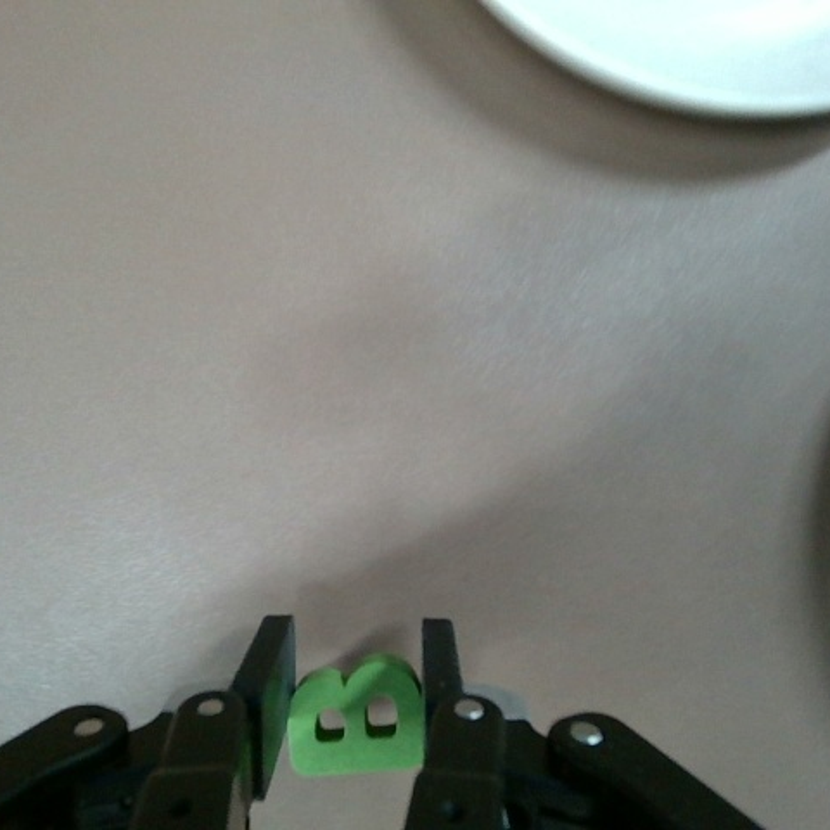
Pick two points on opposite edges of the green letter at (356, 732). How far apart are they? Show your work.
True span ≈ 2.3 cm
Edges: (352, 669), (359, 773)
Apparent span = √((359 - 352)² + (773 - 669)²) = 104 px
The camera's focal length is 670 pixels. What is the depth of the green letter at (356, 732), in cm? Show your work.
Distance from the camera = focal length · true span / apparent span = 670 · 2.3 / 104 = 14.8 cm
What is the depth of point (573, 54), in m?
0.174
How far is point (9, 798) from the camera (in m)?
0.092
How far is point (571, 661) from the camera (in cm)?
17.9
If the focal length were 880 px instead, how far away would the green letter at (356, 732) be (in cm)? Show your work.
Distance from the camera = focal length · true span / apparent span = 880 · 2.3 / 104 = 19.5 cm
